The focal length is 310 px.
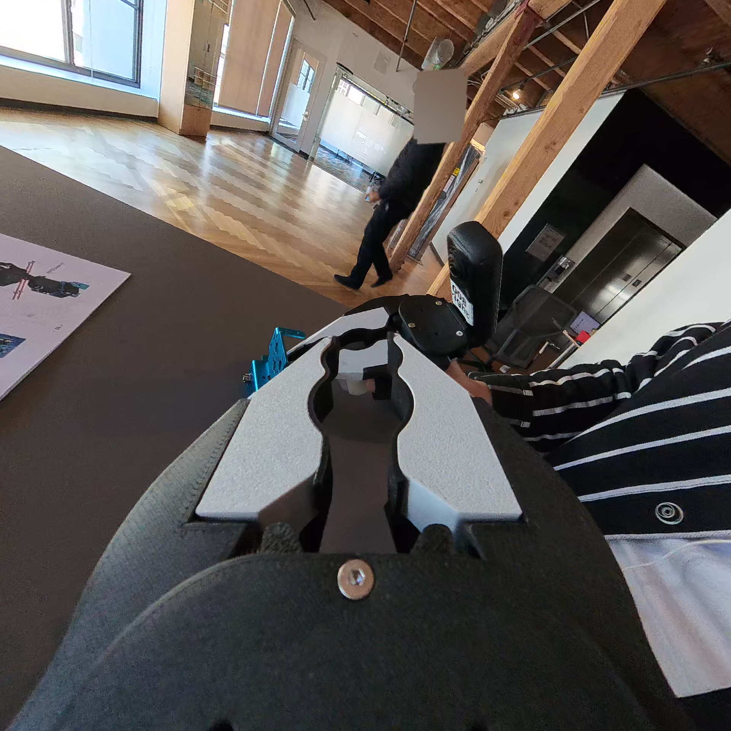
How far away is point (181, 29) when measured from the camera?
13.495 feet

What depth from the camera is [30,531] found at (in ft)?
0.472

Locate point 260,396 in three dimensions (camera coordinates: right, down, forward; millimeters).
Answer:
(-33, 10, 96)

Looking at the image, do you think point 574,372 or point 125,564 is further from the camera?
point 574,372

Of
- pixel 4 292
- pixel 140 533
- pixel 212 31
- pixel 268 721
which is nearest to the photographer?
pixel 268 721

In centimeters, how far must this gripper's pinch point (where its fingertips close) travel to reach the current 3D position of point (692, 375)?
26.2

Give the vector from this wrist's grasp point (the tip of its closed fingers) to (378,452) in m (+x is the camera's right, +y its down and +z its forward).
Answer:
(0.012, 0.094, 0.128)

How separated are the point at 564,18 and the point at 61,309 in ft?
16.662

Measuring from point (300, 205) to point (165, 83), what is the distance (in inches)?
96.46

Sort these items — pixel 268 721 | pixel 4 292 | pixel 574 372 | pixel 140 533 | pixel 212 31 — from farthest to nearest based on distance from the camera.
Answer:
pixel 212 31 > pixel 574 372 > pixel 4 292 > pixel 140 533 > pixel 268 721

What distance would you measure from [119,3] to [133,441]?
6386 mm

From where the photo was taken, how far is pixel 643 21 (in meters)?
1.521

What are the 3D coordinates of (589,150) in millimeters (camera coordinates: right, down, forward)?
(2751, -2634, 3765)

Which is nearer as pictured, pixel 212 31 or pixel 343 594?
pixel 343 594

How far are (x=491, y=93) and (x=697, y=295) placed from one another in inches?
118.56

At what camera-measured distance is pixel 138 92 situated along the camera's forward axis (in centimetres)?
420.8

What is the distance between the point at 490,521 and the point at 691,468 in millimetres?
251

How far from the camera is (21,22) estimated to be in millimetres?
2937

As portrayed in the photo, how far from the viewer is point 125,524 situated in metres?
0.062

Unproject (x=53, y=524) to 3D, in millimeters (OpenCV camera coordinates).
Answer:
(-152, 78, 149)

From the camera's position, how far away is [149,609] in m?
0.047

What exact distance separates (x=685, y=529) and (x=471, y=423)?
230mm

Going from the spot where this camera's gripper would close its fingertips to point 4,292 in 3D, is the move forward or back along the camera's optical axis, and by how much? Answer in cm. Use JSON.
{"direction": "forward", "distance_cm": 7.6}

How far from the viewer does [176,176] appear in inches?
138.38

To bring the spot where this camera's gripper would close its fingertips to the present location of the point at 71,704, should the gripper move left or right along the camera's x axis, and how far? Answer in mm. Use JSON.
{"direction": "left", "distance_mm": 37}

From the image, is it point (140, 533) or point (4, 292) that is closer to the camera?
point (140, 533)

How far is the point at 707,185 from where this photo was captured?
3913 mm
